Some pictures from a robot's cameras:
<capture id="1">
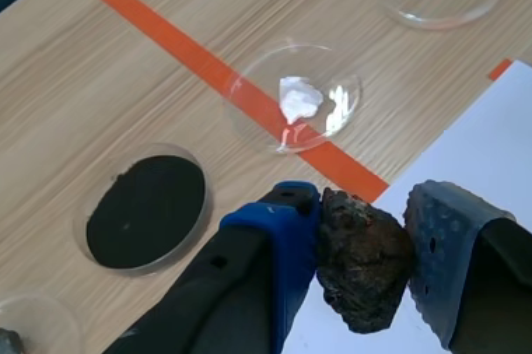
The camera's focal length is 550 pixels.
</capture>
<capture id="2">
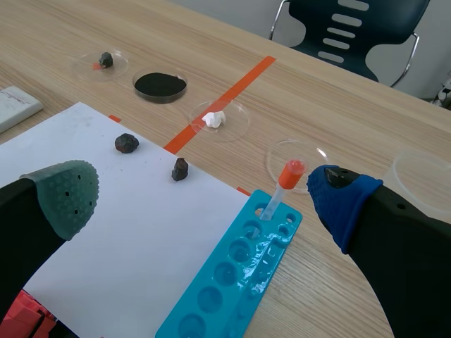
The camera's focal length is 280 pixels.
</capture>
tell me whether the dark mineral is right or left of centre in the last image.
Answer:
left
